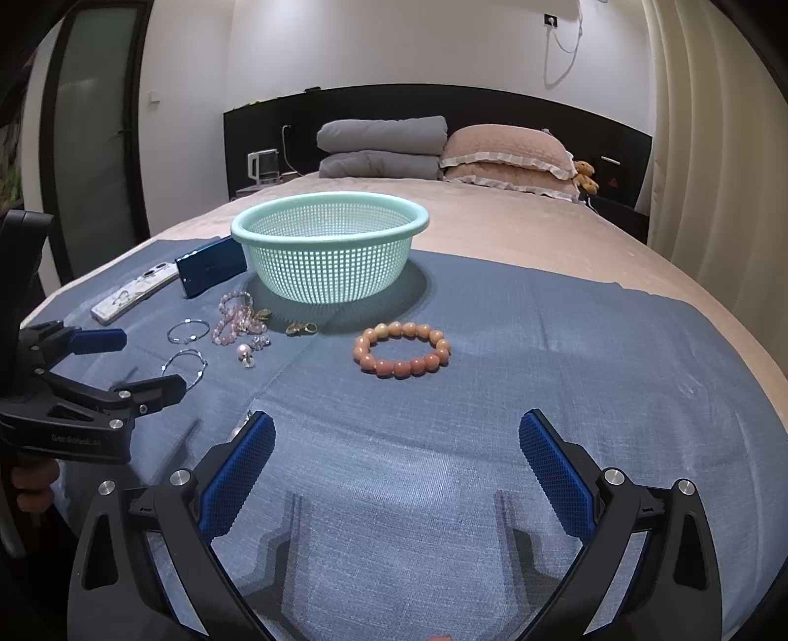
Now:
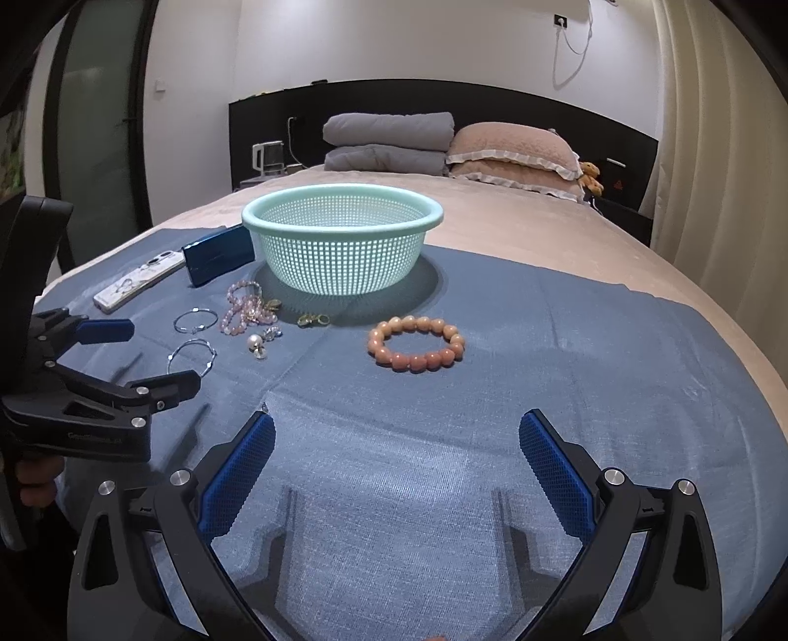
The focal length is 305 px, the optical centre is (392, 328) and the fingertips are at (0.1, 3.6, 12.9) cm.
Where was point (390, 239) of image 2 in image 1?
[378, 246]
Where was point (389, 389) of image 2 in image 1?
[373, 395]
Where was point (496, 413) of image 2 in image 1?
[479, 418]
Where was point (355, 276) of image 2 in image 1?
[343, 284]
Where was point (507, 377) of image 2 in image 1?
[492, 381]
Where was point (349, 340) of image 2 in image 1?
[336, 347]
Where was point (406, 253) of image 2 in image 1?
[392, 259]
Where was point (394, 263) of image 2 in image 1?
[379, 270]
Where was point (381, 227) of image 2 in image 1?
[368, 234]
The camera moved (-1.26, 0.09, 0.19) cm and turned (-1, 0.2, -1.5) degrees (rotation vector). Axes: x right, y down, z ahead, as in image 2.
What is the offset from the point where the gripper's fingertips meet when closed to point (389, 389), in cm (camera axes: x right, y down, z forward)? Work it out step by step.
Match in image 1: (373, 395)
Lens distortion: small
Without the rotation = (373, 395) rotated by (1, -0.2, 1.5) degrees = (370, 389)
Shift in x = 370 − 389 = -19 px
Pixels from centre = 370 − 392 = -22 px
Depth = (focal length × move right − pixels from centre × move ahead) / shift = (305 × (-1.26) − (-22) × 0.19) / (-19) = (-384.3 − (-4.18)) / (-19) = -380.12 / (-19) = 20.0 cm
Right of the camera = (x − centre x) × depth / focal length = (389 − 392) × 20.0 / 305 = -0.2 cm
Down from the camera = (y − centre y) × depth / focal length = (389 − 328) × 20.0 / 305 = 4.0 cm
From the fingertips = (right, down, depth) − fingertips = (-0.2, 4.0, 20.0) − (0.1, 3.6, 12.9) = (-0.3, 0.4, 7.1) cm
Would closing now pinch that exact spot? no
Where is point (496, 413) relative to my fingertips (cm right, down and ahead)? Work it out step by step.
Match in image 1: (479, 418)
Lens distortion: too large to triangulate
Estimated depth ≈ 18.0 cm
Right of the camera ≈ 6.6 cm
Down from the camera ≈ 5.4 cm
From the fingertips = (right, down, depth) − fingertips = (6.6, 5.4, 18.0) − (0.1, 3.6, 12.9) = (6.5, 1.8, 5.1) cm
Would closing now pinch that exact spot? no
